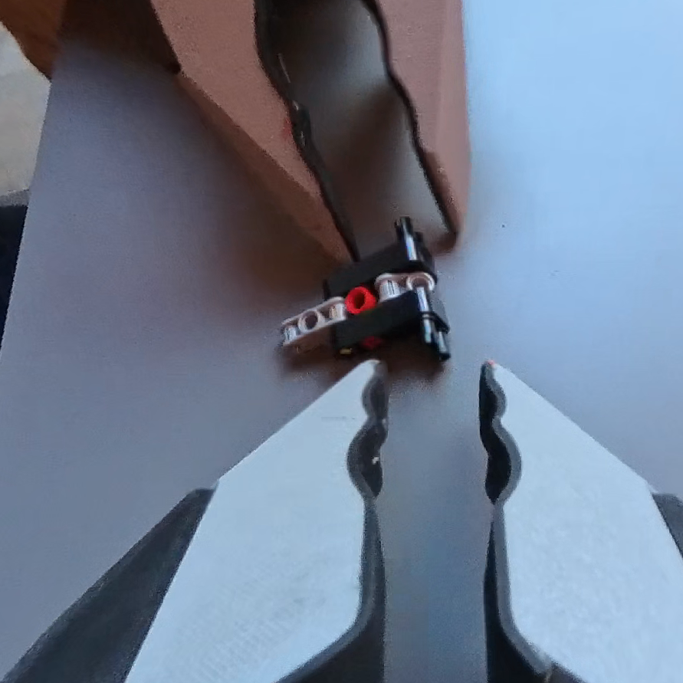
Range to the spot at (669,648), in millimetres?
roughly 62 mm

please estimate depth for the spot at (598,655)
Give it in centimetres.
roughly 6.2 cm

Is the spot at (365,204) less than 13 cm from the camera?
no

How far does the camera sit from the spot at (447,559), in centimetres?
roughly 14.5 cm

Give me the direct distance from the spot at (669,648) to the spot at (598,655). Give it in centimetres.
roughly 0.9 cm

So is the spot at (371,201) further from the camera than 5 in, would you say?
yes

